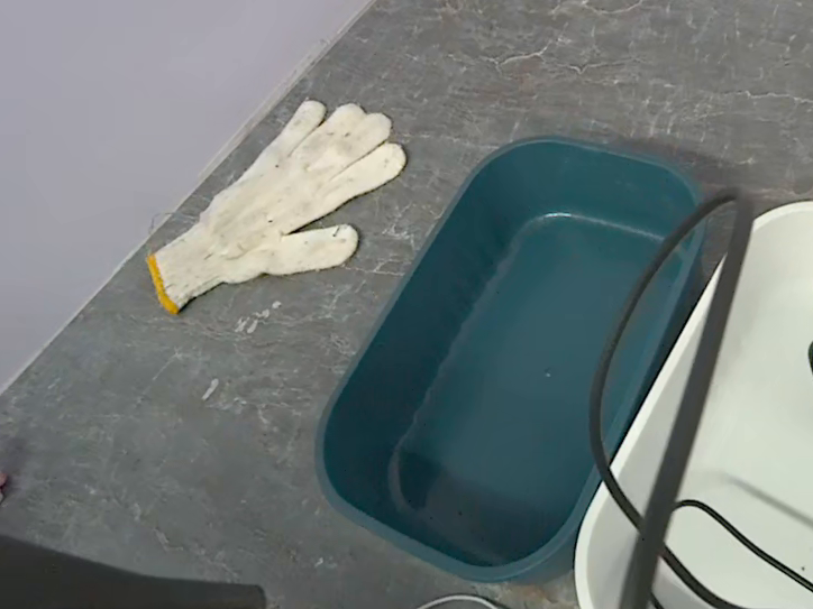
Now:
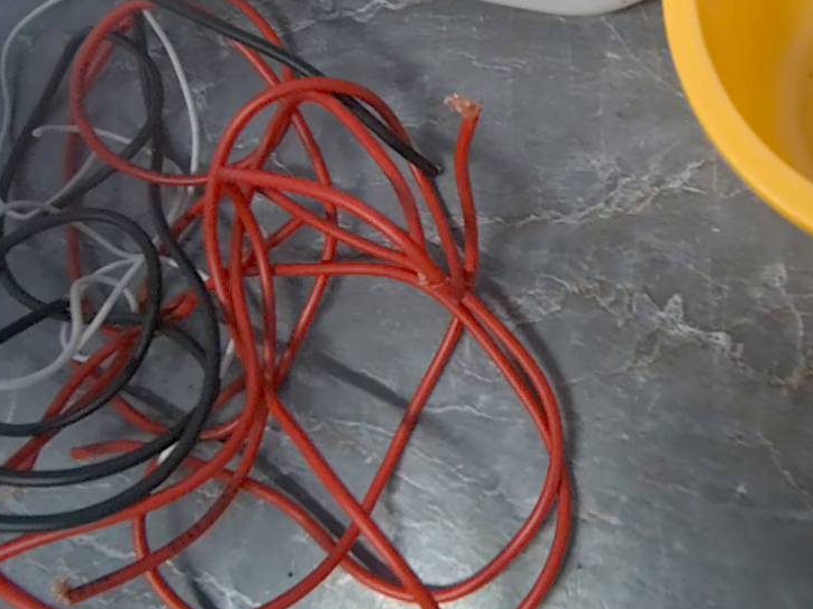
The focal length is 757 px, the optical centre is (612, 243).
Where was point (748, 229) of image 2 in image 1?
out of view
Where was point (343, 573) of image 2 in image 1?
out of view
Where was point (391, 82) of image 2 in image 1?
out of view
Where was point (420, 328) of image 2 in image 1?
out of view
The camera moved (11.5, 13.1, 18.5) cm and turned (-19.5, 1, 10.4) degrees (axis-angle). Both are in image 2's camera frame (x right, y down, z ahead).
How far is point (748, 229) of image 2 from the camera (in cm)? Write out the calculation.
Match in image 1: out of view, so can't triangulate
Depth: about 18.1 cm
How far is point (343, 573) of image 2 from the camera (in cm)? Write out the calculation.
Match in image 1: out of view, so can't triangulate
Depth: about 19.2 cm
